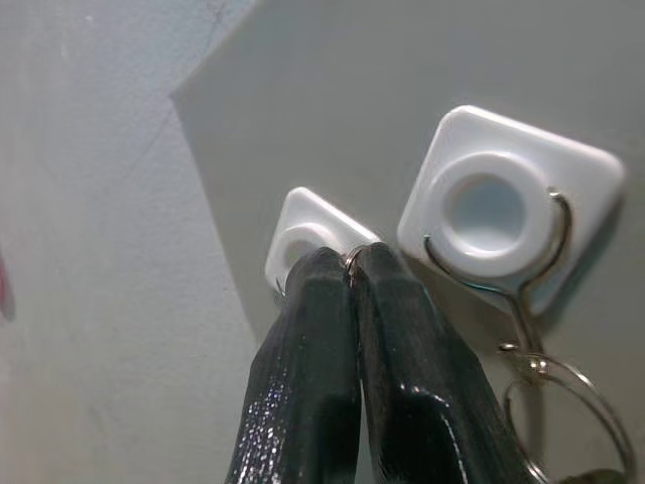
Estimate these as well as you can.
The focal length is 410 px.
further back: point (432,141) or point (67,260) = point (67,260)
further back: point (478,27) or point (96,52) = point (96,52)
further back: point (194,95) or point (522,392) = point (194,95)
